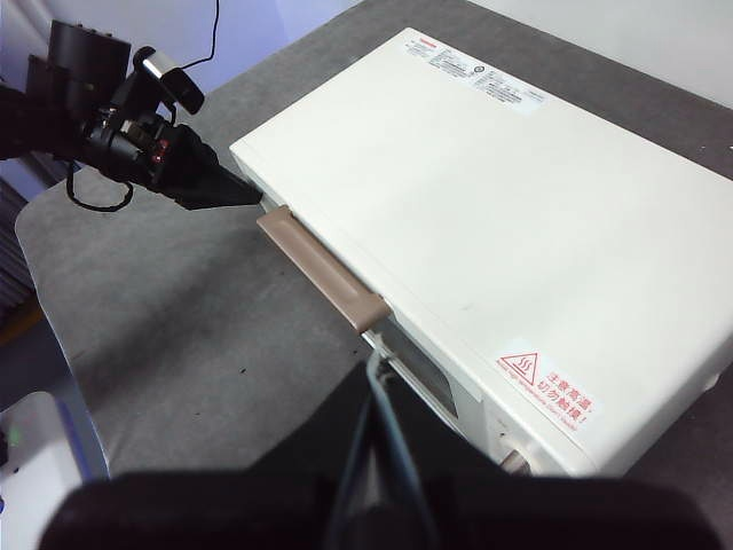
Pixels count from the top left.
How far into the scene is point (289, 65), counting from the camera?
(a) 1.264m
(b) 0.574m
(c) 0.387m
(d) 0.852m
d
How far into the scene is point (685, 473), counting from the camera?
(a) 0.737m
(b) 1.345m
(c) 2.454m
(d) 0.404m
d
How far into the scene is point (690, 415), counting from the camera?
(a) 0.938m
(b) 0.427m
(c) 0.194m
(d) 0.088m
b
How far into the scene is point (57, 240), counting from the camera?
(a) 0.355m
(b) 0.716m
b
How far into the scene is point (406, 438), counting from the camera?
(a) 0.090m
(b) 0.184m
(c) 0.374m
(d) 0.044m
a
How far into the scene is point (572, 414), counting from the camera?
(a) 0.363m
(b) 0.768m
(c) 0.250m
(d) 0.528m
c
